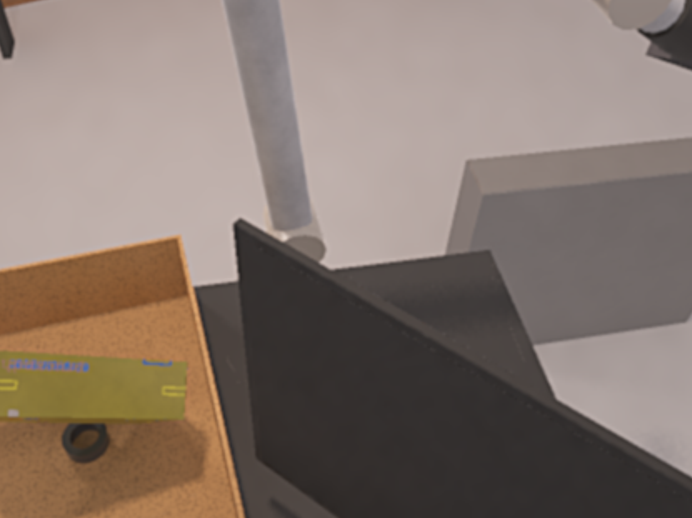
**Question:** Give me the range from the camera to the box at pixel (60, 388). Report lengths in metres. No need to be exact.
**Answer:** 0.7 meters.

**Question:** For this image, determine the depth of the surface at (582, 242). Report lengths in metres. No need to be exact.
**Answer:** 1.7 meters.

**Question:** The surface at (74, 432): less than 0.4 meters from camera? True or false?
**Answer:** False.

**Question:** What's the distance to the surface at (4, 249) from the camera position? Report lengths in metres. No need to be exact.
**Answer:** 2.1 meters.

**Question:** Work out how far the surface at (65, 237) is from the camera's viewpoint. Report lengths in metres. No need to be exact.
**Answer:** 2.2 meters.

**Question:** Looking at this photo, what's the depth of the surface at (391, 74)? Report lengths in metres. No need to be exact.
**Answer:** 2.8 meters.

